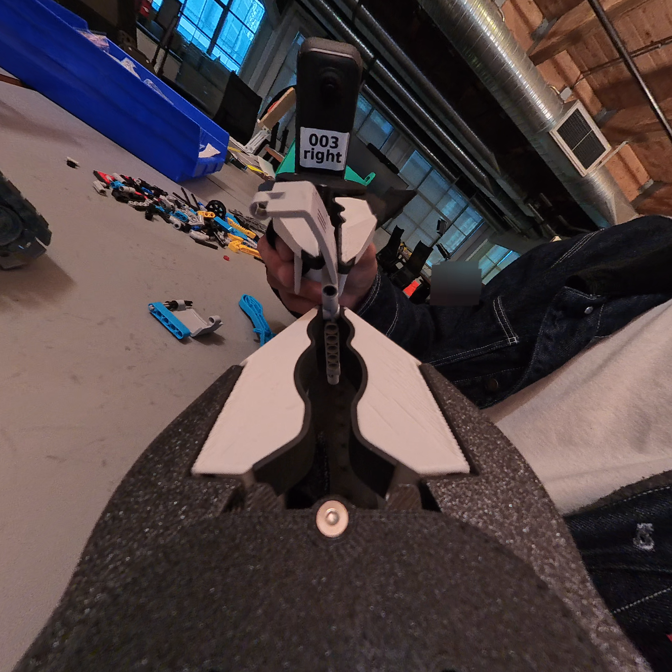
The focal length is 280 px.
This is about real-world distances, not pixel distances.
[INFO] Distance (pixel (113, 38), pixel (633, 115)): 468.8 cm
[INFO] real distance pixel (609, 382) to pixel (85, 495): 38.2 cm
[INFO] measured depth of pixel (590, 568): 18.9 cm
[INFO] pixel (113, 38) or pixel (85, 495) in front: pixel (85, 495)
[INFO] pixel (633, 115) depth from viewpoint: 305.0 cm
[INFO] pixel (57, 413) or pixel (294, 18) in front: pixel (57, 413)
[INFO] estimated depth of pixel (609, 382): 25.4 cm
